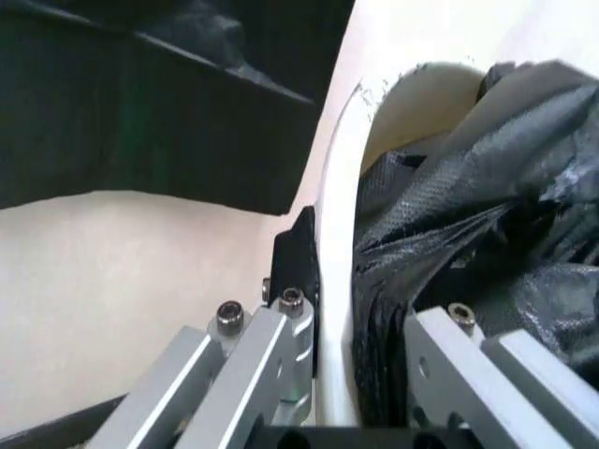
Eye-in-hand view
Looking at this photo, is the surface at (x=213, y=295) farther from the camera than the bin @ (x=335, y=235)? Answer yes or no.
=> Yes
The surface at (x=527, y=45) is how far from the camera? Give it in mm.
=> 670 mm, roughly.
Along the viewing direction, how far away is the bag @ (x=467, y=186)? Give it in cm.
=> Around 11.2 cm.
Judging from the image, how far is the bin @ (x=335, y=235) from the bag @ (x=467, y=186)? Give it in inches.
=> My estimate is 2.1 in.
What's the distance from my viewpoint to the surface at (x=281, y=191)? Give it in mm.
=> Looks like 383 mm.
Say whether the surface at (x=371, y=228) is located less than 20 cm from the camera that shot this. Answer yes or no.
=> Yes
